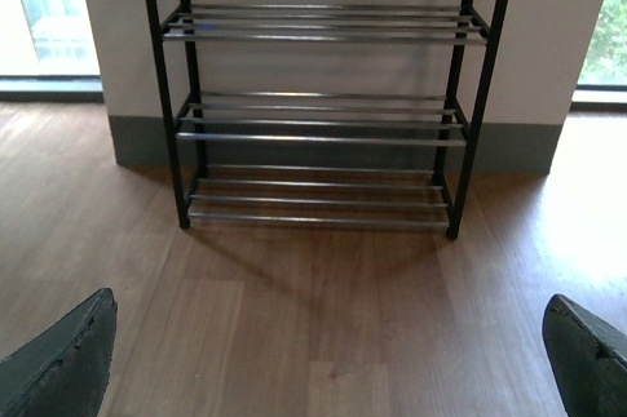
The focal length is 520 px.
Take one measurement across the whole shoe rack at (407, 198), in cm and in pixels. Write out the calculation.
True span ≈ 51.5 cm
Edge pixels: (154, 57), (495, 57)
Span in the image = 495 − 154 = 341 px
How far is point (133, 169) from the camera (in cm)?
114.3
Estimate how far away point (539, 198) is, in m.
1.033
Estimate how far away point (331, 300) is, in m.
0.804
